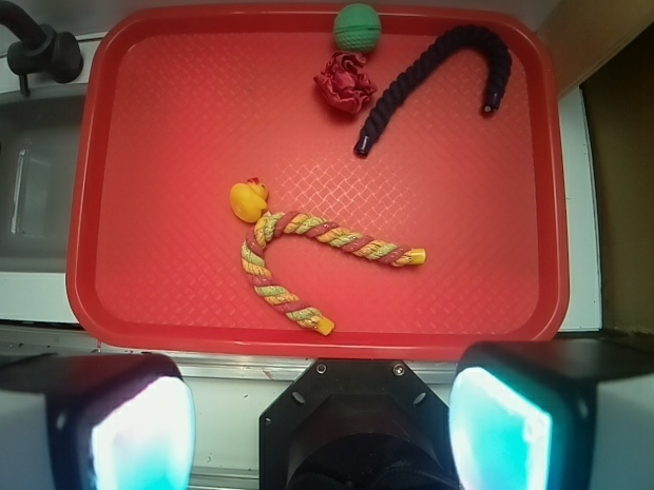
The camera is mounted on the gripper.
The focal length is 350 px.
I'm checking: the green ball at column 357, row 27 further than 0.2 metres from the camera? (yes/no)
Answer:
Yes.
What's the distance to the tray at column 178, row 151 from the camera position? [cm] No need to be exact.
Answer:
The tray at column 178, row 151 sits about 30 centimetres away.
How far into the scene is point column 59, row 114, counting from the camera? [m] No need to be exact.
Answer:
Maybe 0.32 metres.
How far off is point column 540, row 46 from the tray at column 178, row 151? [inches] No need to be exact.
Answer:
Just about 13 inches.
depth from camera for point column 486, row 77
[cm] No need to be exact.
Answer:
I'd say 32 centimetres.
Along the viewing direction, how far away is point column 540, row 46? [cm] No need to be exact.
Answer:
Looks like 30 centimetres.
